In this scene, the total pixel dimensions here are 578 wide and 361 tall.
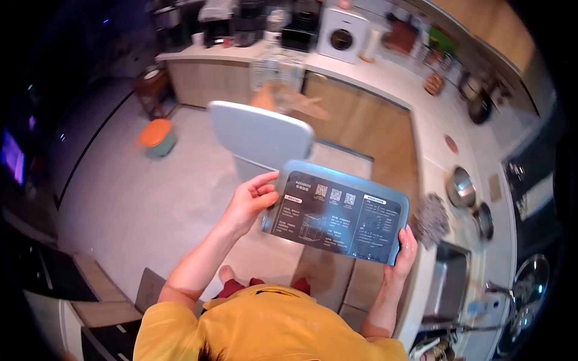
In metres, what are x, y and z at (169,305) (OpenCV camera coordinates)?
(-0.171, 0.185, 0.188)

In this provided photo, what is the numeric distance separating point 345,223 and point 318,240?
57mm

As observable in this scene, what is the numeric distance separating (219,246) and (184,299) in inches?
5.40

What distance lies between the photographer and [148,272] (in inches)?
38.09

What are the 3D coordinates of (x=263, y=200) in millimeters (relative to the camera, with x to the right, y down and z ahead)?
(-33, 31, 300)

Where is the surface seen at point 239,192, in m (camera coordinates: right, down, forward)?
(-0.076, 0.020, 0.309)

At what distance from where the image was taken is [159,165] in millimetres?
1339

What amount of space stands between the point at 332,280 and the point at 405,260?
1128mm

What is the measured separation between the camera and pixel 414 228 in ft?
2.066

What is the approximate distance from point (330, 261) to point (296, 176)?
3.912 ft

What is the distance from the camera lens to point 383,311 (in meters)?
0.279

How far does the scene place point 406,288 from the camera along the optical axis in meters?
0.512

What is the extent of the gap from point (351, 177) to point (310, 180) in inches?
3.11

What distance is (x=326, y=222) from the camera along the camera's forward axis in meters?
0.311

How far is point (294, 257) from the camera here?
4.177 feet

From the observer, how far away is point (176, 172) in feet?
4.469

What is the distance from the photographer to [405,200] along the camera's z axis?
0.309m
